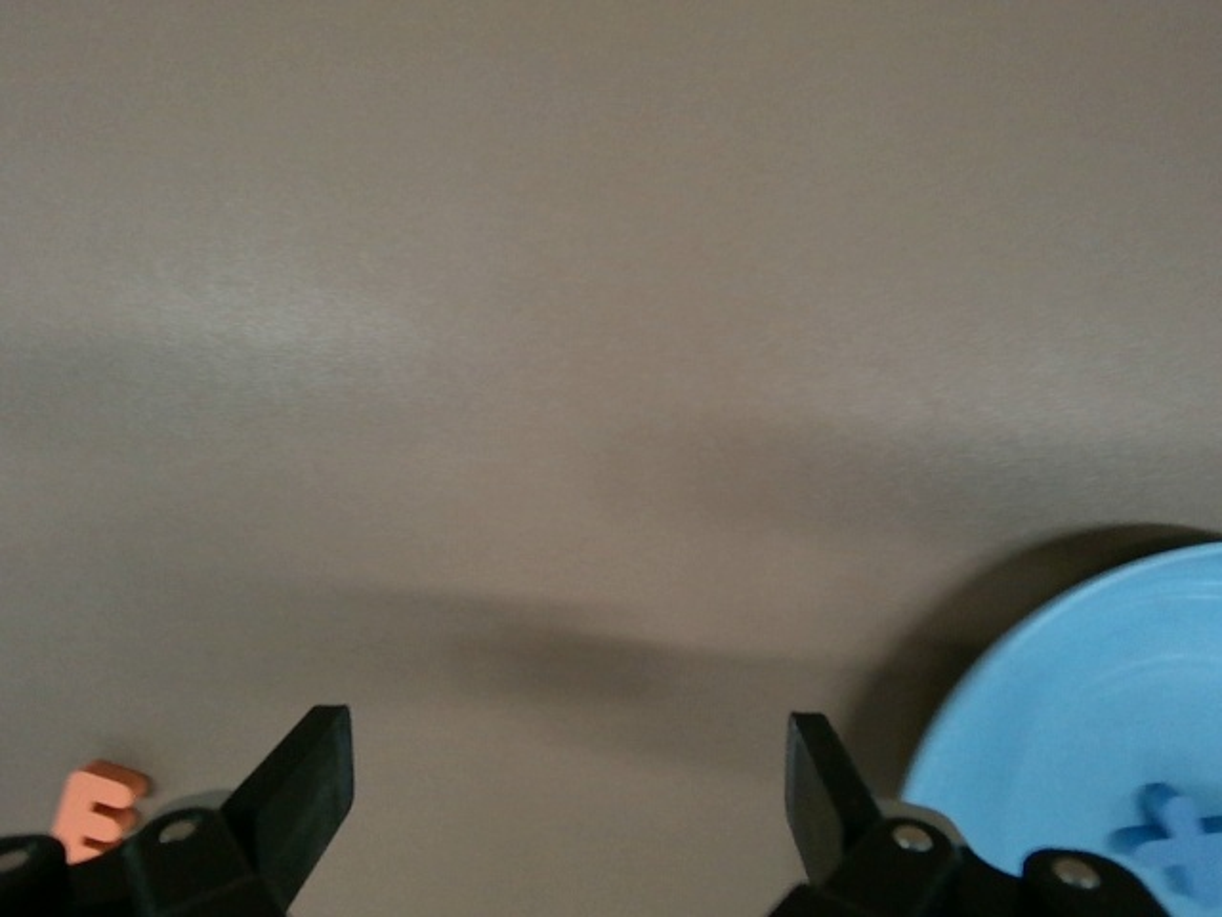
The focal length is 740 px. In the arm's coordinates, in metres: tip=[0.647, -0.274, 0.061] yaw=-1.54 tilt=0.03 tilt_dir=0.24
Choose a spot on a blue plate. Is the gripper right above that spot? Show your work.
Blue plate: pixel (1072, 690)
Spot straight below the gripper: (585, 653)
Gap right in the picture ≈ 0.148 m
Gap up in the picture ≈ -0.012 m
Picture right, in the arm's axes = (cos(yaw), sin(yaw)) = (cos(-1.54), sin(-1.54)) = (0.031, -1.000)
Picture up, in the arm's axes = (-sin(yaw), cos(yaw)) = (1.000, 0.031)
Move = gap right × picture right + gap up × picture up = 0.148 × (0.031, -1.000) + (-0.012) × (1.000, 0.031) = (-0.007, -0.148) m
Target = tip + move = (0.647, -0.274) + (-0.007, -0.148) = (0.640, -0.422) m
Length of the move = √((-0.007)² + (-0.148)²) = 0.148 m
Lined up (within 0.02 m)? 0.148 ≥ 0.02, so no
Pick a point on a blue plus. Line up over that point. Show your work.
Blue plus: pixel (1169, 833)
Spot straight below the gripper: (585, 653)
Gap right in the picture ≈ 0.176 m
Gap up in the picture ≈ -0.055 m
Picture right, in the arm's axes = (cos(yaw), sin(yaw)) = (cos(-1.54), sin(-1.54)) = (0.031, -1.000)
Picture up, in the arm's axes = (-sin(yaw), cos(yaw)) = (1.000, 0.031)
Move = gap right × picture right + gap up × picture up = 0.176 × (0.031, -1.000) + (-0.055) × (1.000, 0.031) = (-0.050, -0.178) m
Target = tip + move = (0.647, -0.274) + (-0.050, -0.178) = (0.597, -0.452) m
Length of the move = √((-0.050)² + (-0.178)²) = 0.185 m
Lined up to begin with (within 0.02 m)? 0.185 ≥ 0.02, so no
